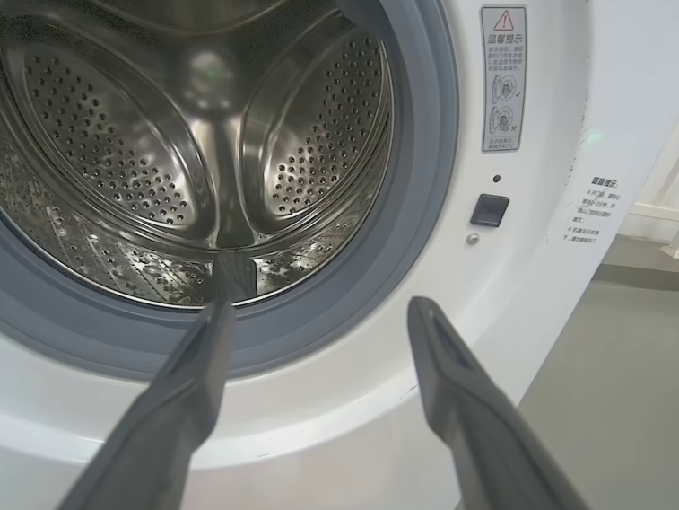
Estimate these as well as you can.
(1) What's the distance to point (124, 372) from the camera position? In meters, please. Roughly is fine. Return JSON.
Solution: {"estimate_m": 0.30}
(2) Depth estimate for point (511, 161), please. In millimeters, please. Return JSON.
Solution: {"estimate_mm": 273}
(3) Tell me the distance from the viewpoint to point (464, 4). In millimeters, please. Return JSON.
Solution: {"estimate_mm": 226}
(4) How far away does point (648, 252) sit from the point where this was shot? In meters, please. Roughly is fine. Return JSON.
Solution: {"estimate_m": 1.37}
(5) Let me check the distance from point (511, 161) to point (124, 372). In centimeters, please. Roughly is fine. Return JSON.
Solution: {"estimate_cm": 30}
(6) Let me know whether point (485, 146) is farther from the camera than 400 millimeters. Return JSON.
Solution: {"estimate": false}
